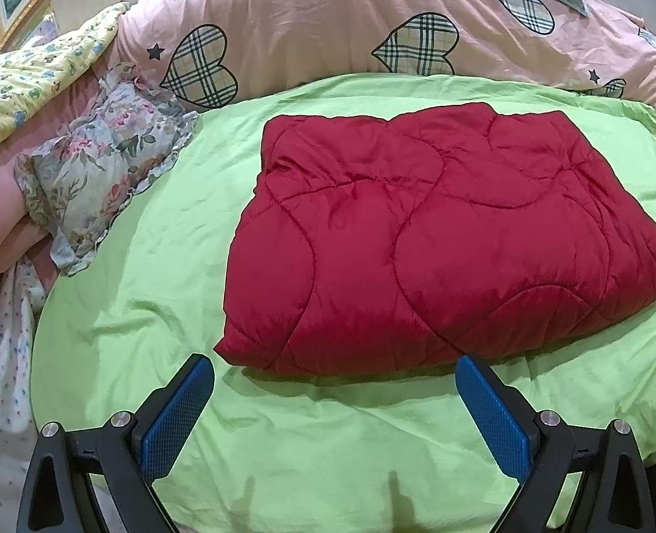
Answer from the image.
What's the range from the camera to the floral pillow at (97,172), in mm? about 399 millimeters
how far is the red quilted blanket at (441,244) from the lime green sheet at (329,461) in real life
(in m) about 0.202 meters
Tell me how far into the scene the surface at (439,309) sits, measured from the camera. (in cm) about 20.0 centimeters
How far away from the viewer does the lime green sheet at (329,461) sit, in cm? about 21.7 centimeters
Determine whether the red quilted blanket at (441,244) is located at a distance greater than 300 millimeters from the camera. no
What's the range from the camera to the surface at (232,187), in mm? about 458 millimeters
